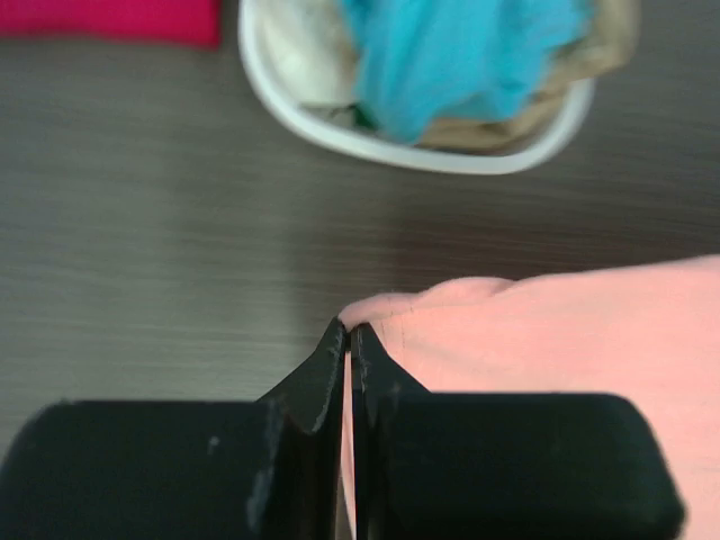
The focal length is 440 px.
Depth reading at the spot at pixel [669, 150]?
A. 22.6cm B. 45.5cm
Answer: B.
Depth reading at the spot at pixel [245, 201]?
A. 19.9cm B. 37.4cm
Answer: B.
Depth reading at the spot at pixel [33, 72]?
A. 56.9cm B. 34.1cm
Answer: B.
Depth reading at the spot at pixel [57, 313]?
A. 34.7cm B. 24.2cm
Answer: A.
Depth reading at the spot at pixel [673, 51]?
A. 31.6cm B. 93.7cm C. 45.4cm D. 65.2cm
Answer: C.
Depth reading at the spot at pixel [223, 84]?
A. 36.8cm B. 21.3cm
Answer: A.
